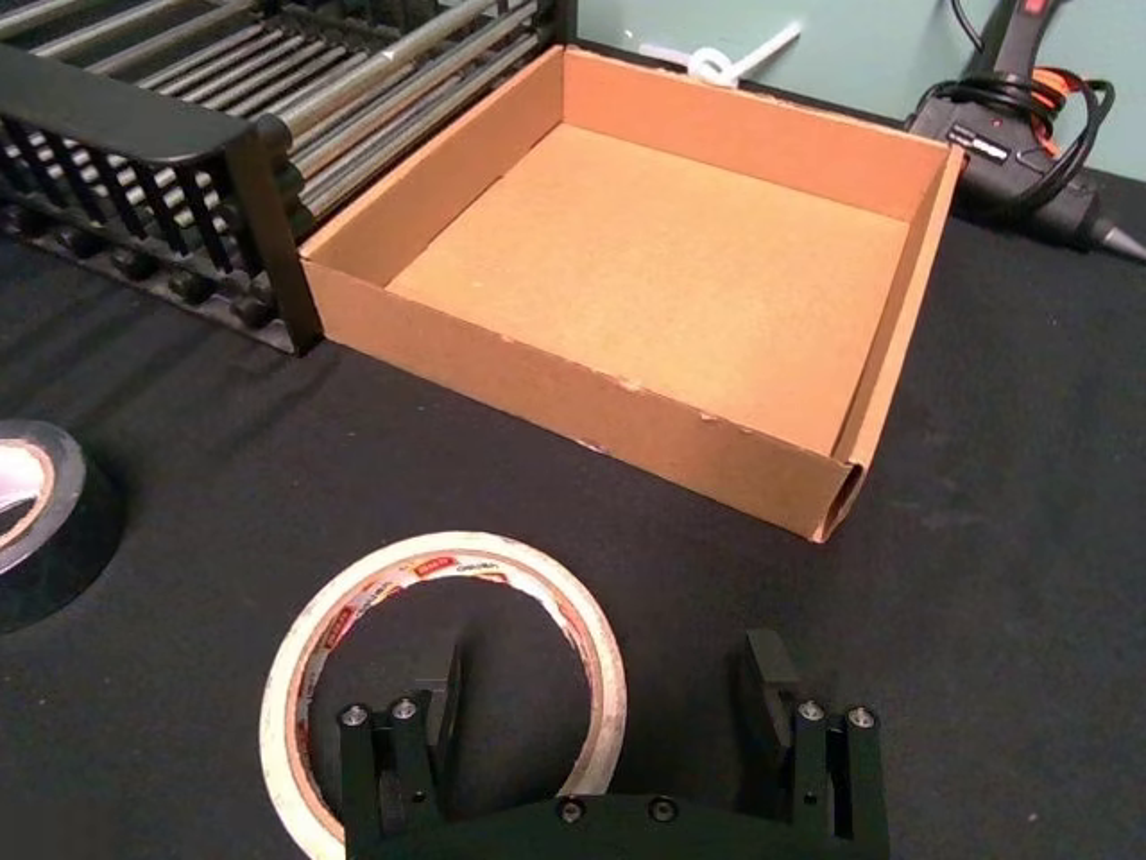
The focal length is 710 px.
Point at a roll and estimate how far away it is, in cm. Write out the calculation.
Position in the image: (61, 509)
Edge pixels: (60, 430), (60, 606)
Span in pixels = 606 − 430 = 176 px
Actual span ≈ 5.2 cm
Distance = focal length × actual span / span in pixels = 710 × 5.2 / 176 = 21.0 cm
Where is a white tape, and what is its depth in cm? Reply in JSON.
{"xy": [387, 572], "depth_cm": 20.2}
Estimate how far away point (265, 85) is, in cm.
38.9
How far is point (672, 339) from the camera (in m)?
0.28
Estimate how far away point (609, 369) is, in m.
0.27
